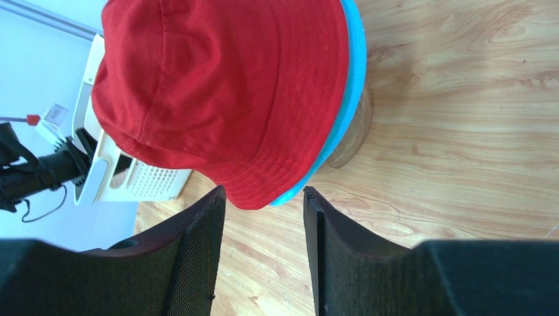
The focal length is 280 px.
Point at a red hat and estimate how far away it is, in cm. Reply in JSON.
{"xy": [220, 85], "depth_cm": 18.5}
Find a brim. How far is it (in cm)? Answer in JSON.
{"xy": [257, 179], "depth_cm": 24.2}
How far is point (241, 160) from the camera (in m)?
0.22
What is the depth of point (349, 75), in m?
0.20
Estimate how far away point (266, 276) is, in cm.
41.2
